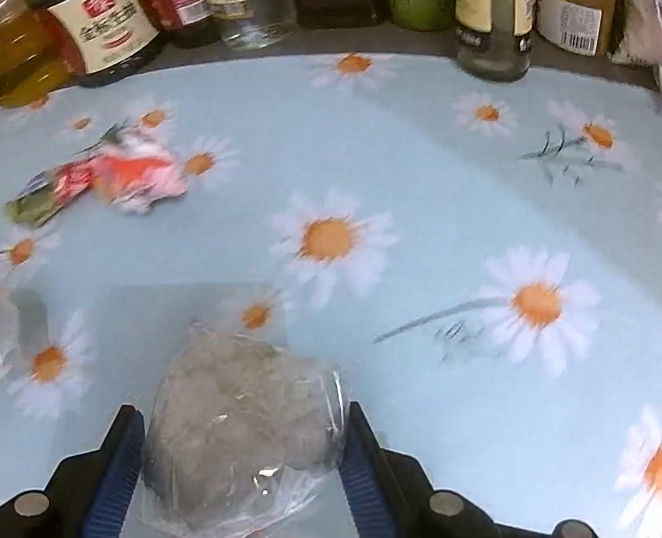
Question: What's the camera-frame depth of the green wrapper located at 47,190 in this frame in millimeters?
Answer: 256 mm

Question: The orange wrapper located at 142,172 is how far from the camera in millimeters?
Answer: 224 mm

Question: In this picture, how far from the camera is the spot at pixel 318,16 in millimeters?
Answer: 336 mm

